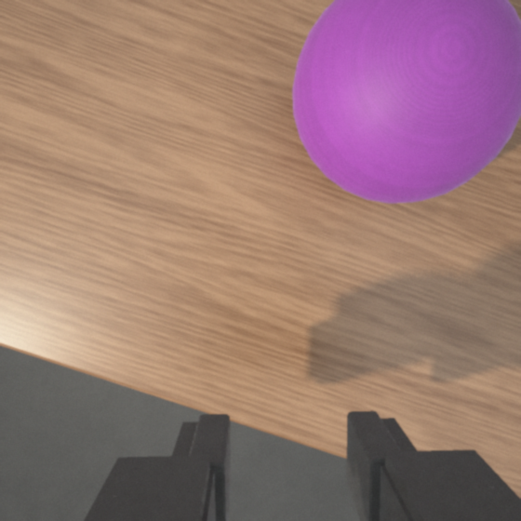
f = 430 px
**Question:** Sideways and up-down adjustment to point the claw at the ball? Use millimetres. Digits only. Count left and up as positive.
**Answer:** -26, 97

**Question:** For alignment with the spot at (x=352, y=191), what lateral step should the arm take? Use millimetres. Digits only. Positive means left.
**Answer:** -21

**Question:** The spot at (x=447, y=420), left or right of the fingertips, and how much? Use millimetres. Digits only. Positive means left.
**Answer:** -69

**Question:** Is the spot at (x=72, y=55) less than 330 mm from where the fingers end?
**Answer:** Yes.

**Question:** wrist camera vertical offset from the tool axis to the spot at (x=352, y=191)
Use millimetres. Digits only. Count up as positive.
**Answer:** 76

